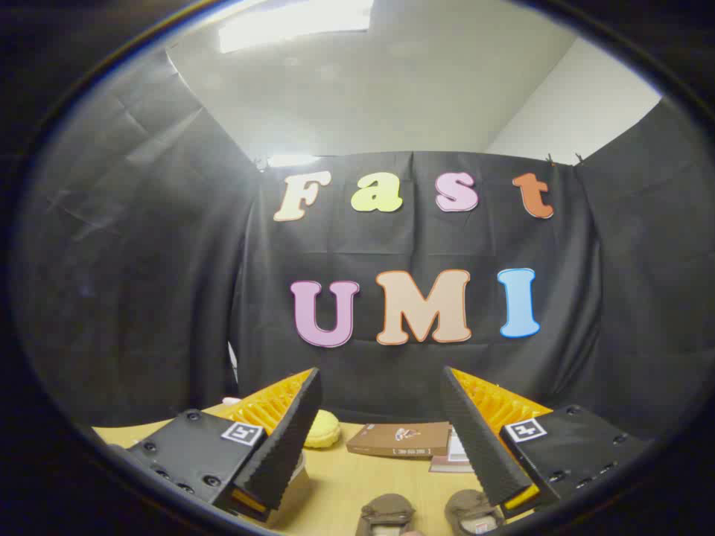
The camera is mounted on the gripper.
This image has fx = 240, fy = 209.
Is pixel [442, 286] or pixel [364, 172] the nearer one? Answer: Pixel [442, 286]
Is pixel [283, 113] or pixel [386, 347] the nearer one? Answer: Pixel [386, 347]
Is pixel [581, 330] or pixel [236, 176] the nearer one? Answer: Pixel [581, 330]
